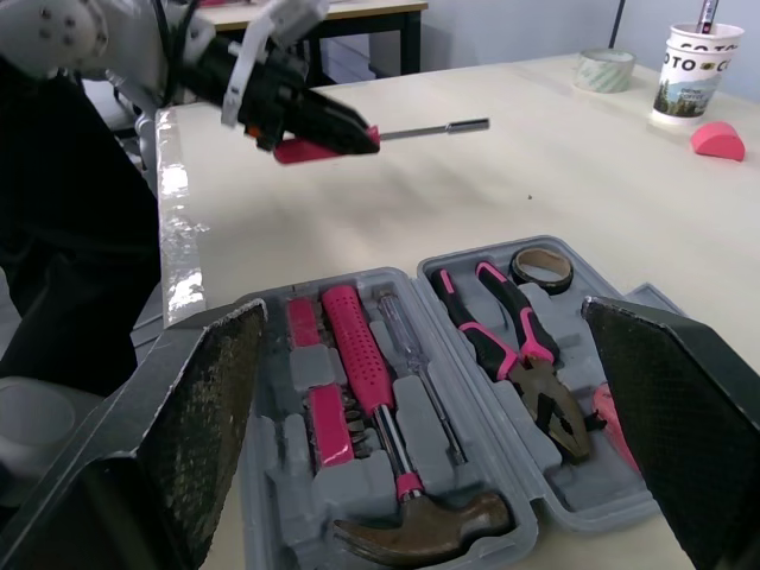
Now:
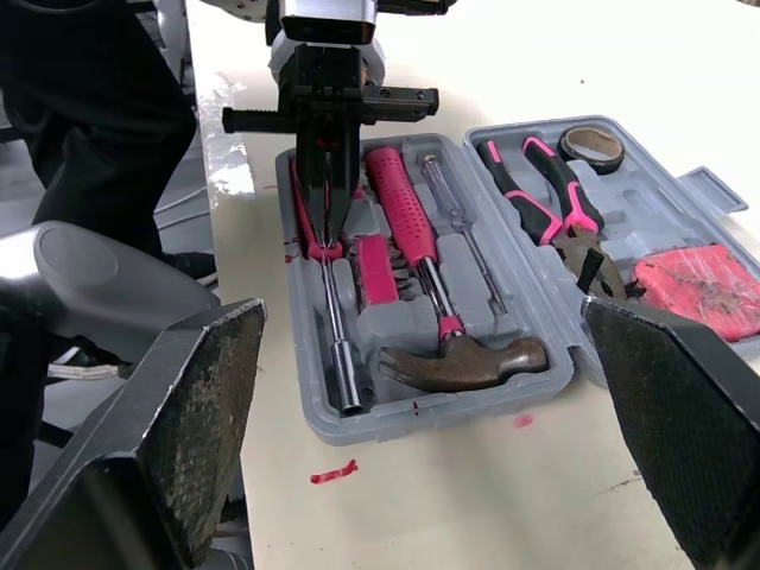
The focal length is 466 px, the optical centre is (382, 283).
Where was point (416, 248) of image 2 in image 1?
[371, 396]
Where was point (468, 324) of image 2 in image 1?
[426, 481]
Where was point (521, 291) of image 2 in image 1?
[480, 438]
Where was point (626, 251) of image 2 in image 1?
[583, 378]
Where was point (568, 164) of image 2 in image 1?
[520, 288]
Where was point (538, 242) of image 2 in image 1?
[495, 378]
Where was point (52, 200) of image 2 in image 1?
[28, 327]
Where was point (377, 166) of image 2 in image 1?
[332, 307]
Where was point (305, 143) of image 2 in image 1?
hidden
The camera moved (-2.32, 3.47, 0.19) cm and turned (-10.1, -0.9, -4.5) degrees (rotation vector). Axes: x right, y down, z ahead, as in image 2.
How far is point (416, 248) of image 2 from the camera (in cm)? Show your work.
Same point in image 1: (371, 396)
Lens distortion: small
With the camera's turn undone = (371, 396) rotated by (10.1, 0.9, 4.5) degrees = (373, 311)
Disparity in y = 311 - 248 = 63 px
Pixels from centre = 311 - 283 = 28 px
Depth = (focal length · move down - pixels from centre · move ahead) / disparity = (466 · 3.47 - 28 · 0.19) / 63 = (1617.02 - 5.32) / 63 = 1611.7 / 63 = 25.6 cm
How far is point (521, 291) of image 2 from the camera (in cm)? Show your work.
Same point in image 1: (480, 438)
Lens distortion: small
With the camera's turn undone = (480, 438) rotated by (10.1, 0.9, 4.5) degrees = (474, 358)
Disparity in y = 358 - 291 = 67 px
Pixels from centre = 358 - 283 = 75 px
Depth = (focal length · move down - pixels from centre · move ahead) / disparity = (466 · 3.47 - 75 · 0.19) / 67 = (1617.02 - 14.25) / 67 = 1602.77 / 67 = 23.9 cm
